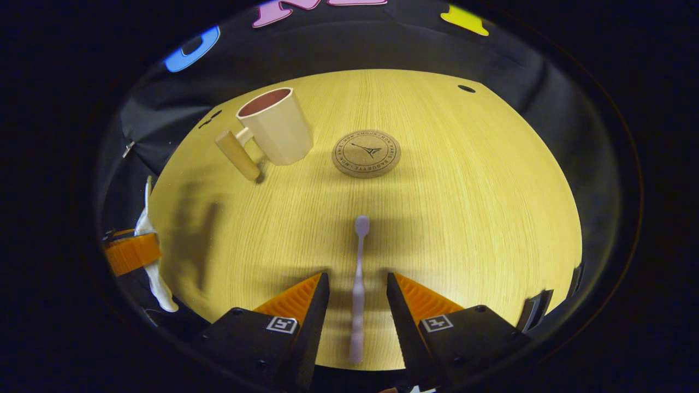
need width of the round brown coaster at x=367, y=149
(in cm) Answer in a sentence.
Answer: From the image, the width of the round brown coaster at x=367, y=149 is estimated at 9.6 cm.
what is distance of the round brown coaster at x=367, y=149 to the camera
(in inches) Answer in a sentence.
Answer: From the viewpoint of this photo, the round brown coaster at x=367, y=149 is 9.4 in away.
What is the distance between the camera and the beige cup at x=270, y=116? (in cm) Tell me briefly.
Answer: The beige cup at x=270, y=116 sits 16.2 cm from the camera.
